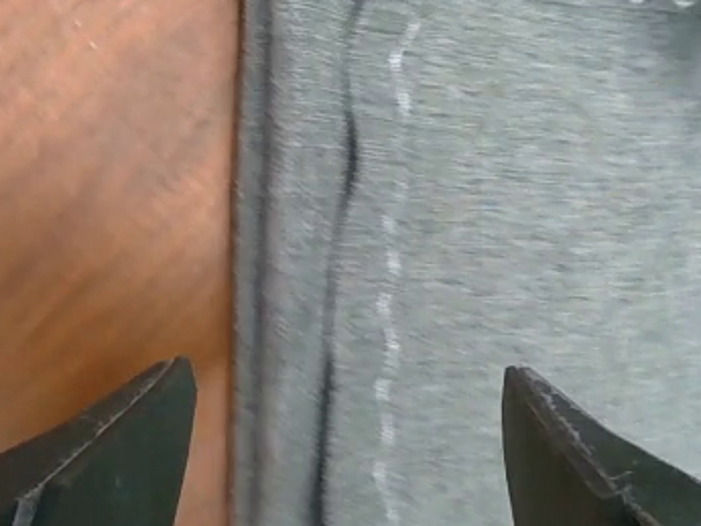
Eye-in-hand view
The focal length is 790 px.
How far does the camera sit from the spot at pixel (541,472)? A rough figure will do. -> It's 11 cm away.
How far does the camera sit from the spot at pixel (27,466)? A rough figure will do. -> It's 10 cm away.
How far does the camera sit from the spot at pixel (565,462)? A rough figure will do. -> It's 10 cm away.
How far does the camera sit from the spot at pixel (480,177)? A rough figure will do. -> It's 23 cm away.
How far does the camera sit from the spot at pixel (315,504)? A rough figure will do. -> It's 22 cm away.
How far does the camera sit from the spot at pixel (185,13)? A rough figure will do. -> It's 20 cm away.
